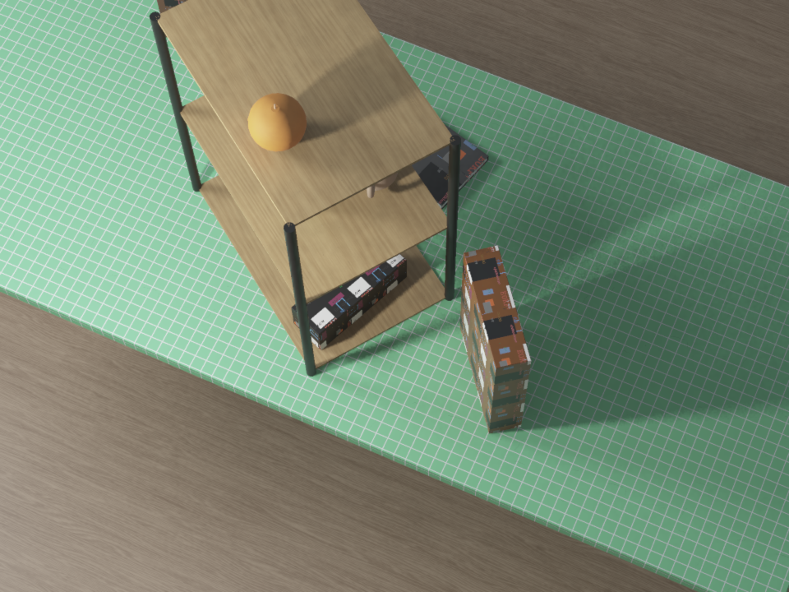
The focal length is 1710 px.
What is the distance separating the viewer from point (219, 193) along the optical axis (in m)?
3.053

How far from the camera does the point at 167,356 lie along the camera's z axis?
115.29 inches

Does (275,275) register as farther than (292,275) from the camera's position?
Yes

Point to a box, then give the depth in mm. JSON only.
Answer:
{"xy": [494, 339], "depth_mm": 2619}

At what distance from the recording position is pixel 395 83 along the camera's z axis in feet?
8.260

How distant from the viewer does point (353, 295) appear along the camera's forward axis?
289.0cm

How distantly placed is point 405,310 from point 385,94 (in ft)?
1.796

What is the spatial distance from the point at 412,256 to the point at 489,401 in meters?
0.356

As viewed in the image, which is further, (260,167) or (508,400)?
(508,400)

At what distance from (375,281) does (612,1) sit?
66.43 inches

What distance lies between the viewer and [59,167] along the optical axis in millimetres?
3086

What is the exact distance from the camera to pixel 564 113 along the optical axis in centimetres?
311.9

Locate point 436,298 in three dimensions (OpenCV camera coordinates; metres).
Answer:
(0.073, 0.004, 2.961)

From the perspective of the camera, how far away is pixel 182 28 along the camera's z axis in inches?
100.90

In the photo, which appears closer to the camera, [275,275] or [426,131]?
[426,131]

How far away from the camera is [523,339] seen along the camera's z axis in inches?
103.08

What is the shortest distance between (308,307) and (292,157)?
0.469 m

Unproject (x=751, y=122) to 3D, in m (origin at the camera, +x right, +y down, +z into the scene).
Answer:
(0.870, -0.424, 4.158)
